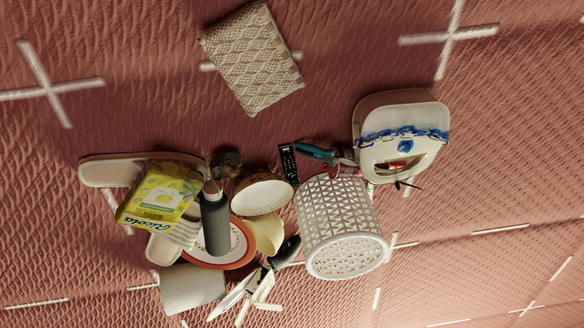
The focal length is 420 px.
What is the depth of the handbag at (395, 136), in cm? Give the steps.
Edge pixels: (352, 136), (448, 136)
Actual size across the line of sight ≈ 19.5 cm
Size in the image = 448 - 352 = 96 px
Depth = focal length * actual size / size in the image = 420 * 19.5 / 96 = 85.3 cm
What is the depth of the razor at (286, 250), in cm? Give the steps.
Edge pixels: (270, 266), (301, 240)
Actual size across the line of sight ≈ 11.1 cm
Size in the image = sqrt((301 - 270)^2 + (266 - 240)^2) = 40 px
Depth = focal length * actual size / size in the image = 420 * 11.1 / 40 = 116.5 cm
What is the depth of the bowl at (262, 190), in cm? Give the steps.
Edge pixels: (233, 193), (294, 193)
Actual size across the line of sight ≈ 13.6 cm
Size in the image = 294 - 233 = 61 px
Depth = focal length * actual size / size in the image = 420 * 13.6 / 61 = 93.6 cm
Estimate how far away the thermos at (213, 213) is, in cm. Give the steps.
Edge pixels: (210, 178), (220, 256)
Actual size across the line of sight ≈ 17.3 cm
Size in the image = sqrt((220 - 210)^2 + (256 - 178)^2) = 79 px
Depth = focal length * actual size / size in the image = 420 * 17.3 / 79 = 92.0 cm
